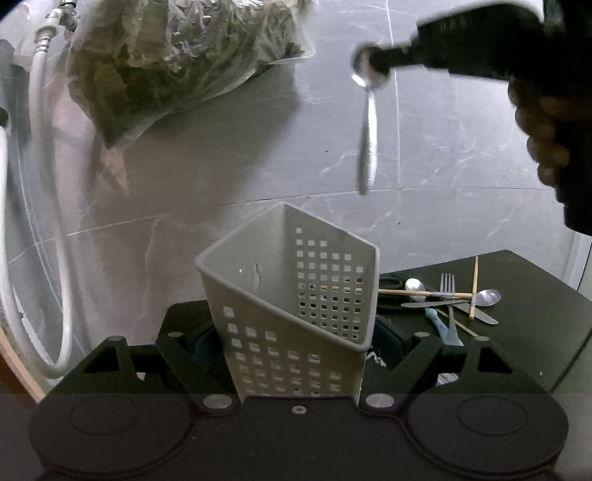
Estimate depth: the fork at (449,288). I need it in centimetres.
Its depth is about 37.2 cm.
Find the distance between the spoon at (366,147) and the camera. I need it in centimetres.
35.0 cm.
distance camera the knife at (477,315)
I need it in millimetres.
306 mm from the camera.
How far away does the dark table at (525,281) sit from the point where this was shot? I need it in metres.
Maybe 0.360 m.
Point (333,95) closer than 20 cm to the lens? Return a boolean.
False
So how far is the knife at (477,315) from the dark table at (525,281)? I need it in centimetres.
Somewhere around 17.8 cm.
